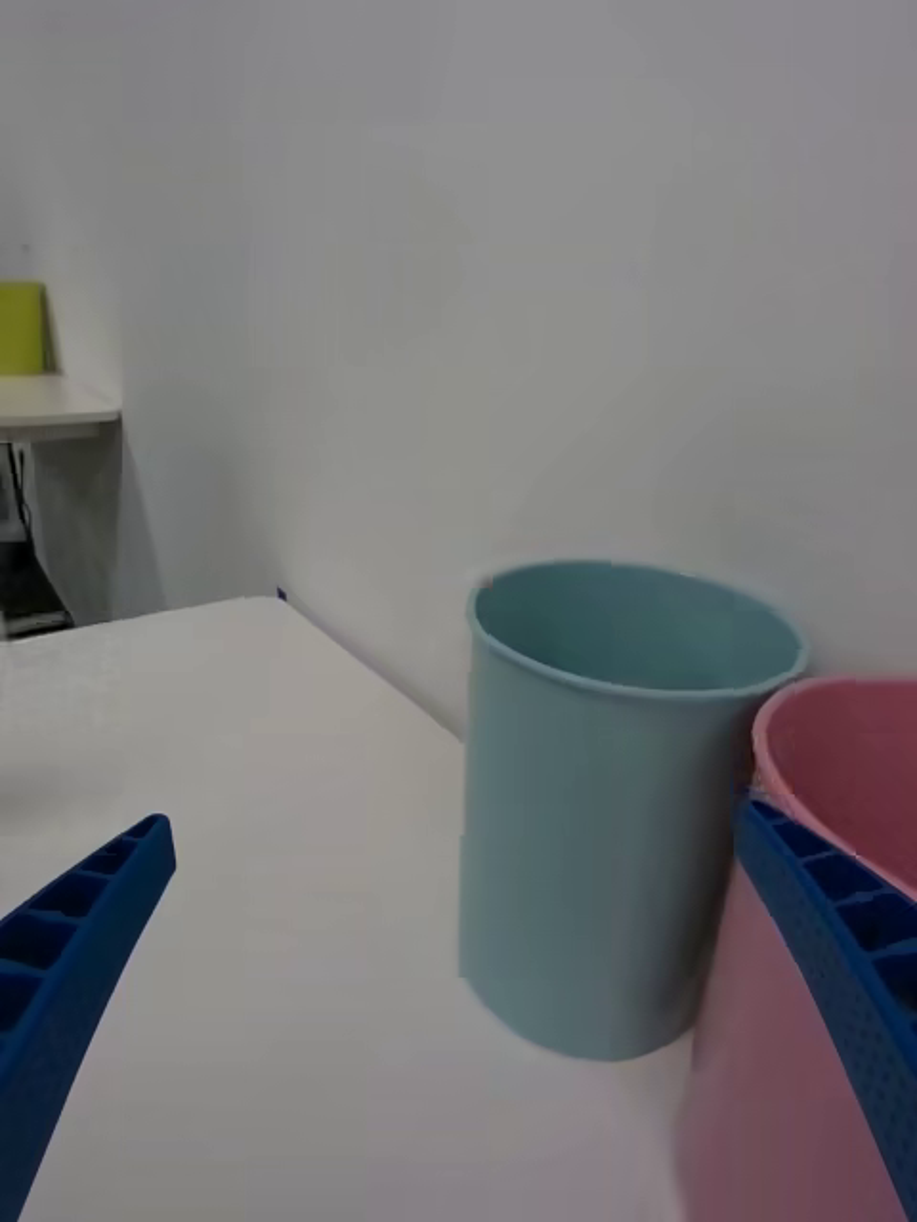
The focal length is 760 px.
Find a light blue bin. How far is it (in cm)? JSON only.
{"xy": [606, 749], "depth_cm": 31.3}
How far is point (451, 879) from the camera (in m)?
0.508
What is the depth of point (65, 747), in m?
0.623
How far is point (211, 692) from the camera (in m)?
0.724
